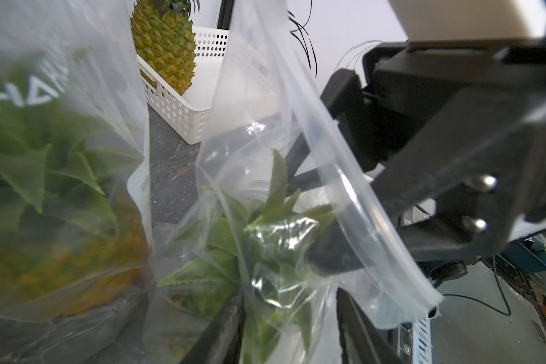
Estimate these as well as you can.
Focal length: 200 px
After going 220 millimeters forward, am I still short of the white tray seen at (185, 110)?
Yes
is the pineapple seen at (160, 23) left of the jaws
Yes
wrist view, fingers at the bag seen at (75, 225), up or down?
Up
You're trying to reach the white tray seen at (185, 110). Move left or right?
Left
Is the bag seen at (75, 225) further left than the gripper is?
Yes
